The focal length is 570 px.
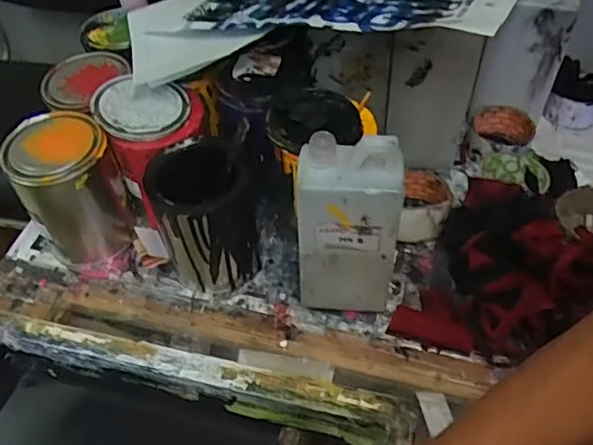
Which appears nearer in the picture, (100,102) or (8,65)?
(100,102)

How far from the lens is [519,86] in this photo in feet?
2.506

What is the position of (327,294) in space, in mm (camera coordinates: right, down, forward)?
(32, 76, 592)

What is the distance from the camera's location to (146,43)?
66.1cm

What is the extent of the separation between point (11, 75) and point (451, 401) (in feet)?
3.233

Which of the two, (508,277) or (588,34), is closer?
(508,277)

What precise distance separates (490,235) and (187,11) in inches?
17.16

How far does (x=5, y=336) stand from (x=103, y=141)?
0.734ft

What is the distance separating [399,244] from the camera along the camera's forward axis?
26.81 inches

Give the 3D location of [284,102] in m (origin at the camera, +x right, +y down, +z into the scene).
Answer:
(-0.013, -0.128, 0.601)

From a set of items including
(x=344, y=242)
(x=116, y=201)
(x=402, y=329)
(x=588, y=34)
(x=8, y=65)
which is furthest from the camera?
(x=8, y=65)

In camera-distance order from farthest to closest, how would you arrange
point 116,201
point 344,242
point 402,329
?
point 116,201
point 402,329
point 344,242

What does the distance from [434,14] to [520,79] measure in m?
0.251

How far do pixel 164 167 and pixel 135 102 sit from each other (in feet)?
0.281

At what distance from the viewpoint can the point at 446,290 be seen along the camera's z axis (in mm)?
629

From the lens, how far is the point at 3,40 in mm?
1093

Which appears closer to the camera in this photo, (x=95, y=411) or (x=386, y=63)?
(x=95, y=411)

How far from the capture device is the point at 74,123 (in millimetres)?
616

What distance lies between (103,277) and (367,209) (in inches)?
13.37

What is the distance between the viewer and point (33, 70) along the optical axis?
3.524ft

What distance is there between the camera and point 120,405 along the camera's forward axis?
552 mm

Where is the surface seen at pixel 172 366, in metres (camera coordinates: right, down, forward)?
(-0.119, 0.139, 0.544)

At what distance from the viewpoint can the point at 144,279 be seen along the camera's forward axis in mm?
660
